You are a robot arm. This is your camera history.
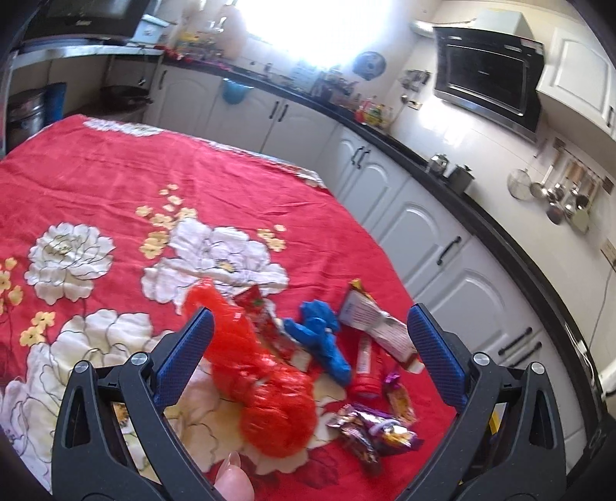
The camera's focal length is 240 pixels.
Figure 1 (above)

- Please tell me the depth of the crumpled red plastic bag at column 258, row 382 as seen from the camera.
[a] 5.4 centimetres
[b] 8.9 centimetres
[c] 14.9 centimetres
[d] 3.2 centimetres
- [c] 14.9 centimetres
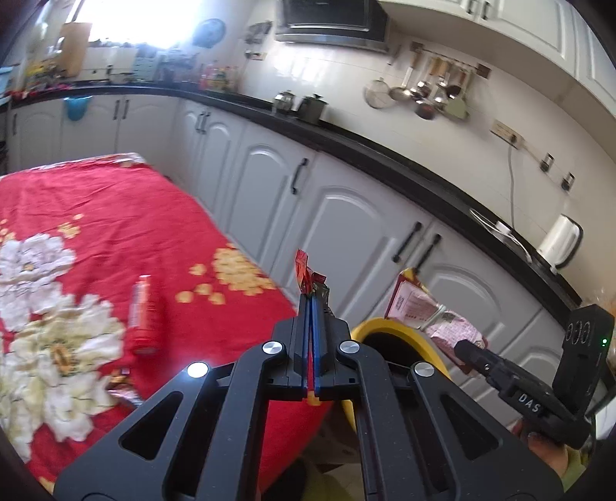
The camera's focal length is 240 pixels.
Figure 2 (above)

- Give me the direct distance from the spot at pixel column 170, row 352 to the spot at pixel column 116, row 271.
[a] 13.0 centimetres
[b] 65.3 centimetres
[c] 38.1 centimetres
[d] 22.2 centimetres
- [a] 13.0 centimetres
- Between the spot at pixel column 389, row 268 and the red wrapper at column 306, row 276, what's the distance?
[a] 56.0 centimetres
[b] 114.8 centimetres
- [a] 56.0 centimetres
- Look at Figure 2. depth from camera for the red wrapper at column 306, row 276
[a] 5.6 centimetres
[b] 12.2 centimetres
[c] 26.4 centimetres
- [b] 12.2 centimetres
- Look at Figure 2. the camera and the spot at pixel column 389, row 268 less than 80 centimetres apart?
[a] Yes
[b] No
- [a] Yes
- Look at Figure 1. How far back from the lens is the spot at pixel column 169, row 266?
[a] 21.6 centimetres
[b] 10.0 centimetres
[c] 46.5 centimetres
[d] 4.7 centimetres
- [a] 21.6 centimetres
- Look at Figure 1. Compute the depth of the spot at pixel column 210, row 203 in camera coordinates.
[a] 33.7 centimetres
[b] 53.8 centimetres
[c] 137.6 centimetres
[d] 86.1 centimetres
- [a] 33.7 centimetres
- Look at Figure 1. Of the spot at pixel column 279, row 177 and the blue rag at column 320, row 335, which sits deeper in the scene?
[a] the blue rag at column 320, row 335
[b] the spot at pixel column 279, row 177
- [b] the spot at pixel column 279, row 177
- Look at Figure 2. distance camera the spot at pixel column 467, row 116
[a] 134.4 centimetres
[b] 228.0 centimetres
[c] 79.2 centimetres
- [c] 79.2 centimetres
